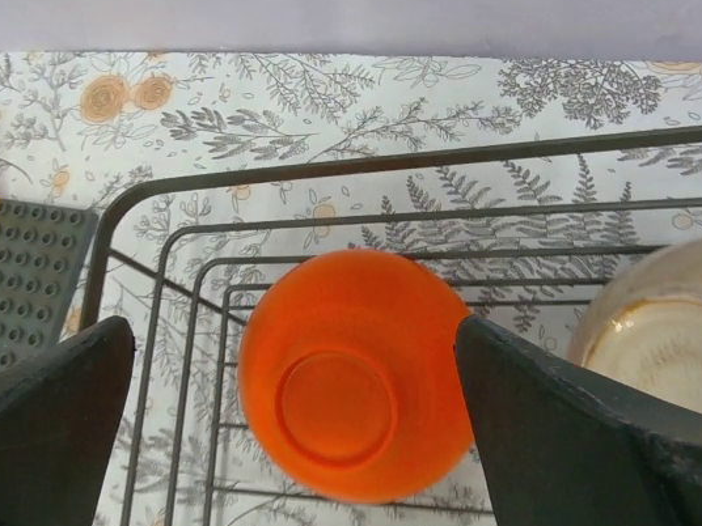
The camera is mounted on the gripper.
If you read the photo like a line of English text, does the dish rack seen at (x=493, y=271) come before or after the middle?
after
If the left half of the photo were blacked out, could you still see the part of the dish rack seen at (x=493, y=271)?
yes
